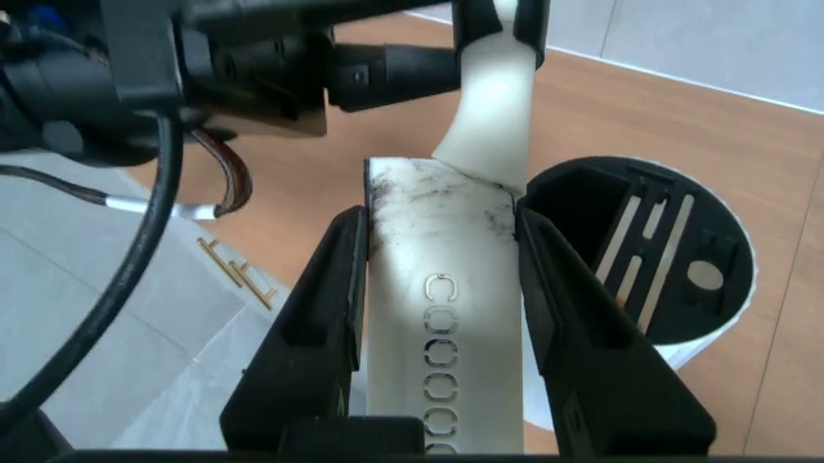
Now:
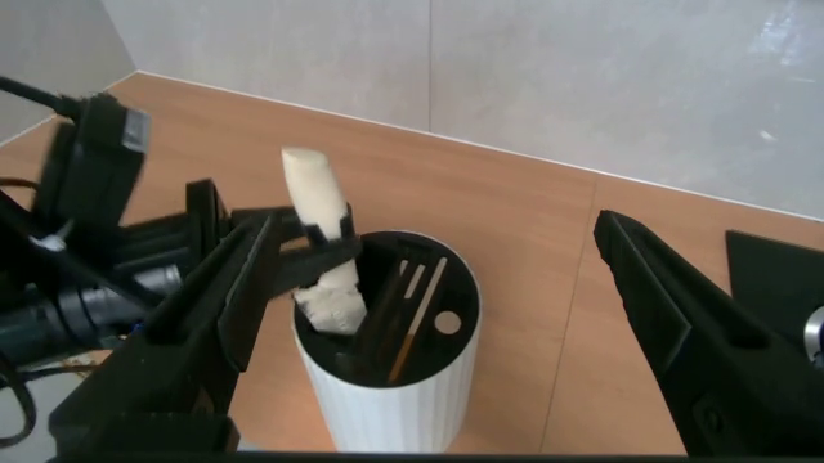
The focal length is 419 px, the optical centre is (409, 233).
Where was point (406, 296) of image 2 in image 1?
[645, 235]
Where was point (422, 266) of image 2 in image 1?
[661, 205]
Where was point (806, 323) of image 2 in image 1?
out of view
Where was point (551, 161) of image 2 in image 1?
[766, 98]
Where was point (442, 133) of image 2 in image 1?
[618, 59]
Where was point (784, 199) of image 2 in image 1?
out of view
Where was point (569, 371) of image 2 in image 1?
[789, 356]
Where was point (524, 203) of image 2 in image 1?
[723, 149]
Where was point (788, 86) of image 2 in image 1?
out of view
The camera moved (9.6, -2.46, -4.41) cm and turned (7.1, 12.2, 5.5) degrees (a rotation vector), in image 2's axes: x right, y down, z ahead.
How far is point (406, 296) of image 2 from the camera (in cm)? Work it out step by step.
Same point in image 1: (645, 235)
Lens distortion: small
Corrected for the turn = (645, 235) rotated by (-7.1, -12.2, -5.5) degrees = (541, 268)
Disparity in x = 541 − 406 = 135 px
Pixels from centre = 541 − 409 = 132 px
Depth = (focal length × move right − pixels from centre × move ahead) ÷ disparity = (419 × 9.6 − 132 × (-4.41)) ÷ 135 = (4022.4 − (-582.12)) ÷ 135 = 4604.52 ÷ 135 = 34.1 cm
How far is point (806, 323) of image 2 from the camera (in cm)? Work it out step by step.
Same point in image 1: out of view, so can't triangulate
Estimated depth ≈ 51.8 cm
